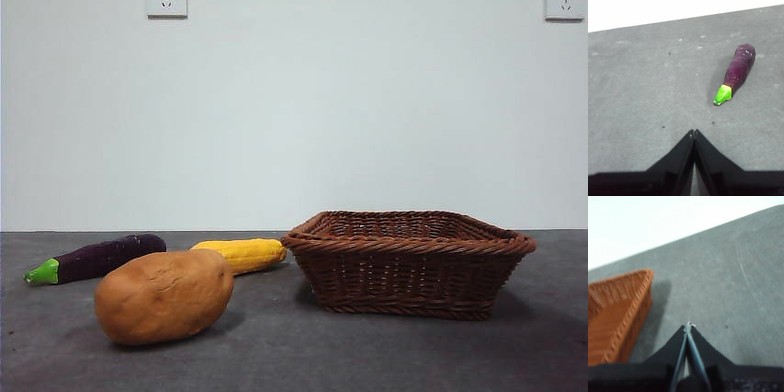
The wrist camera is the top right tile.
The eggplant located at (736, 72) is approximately 36 mm in width.
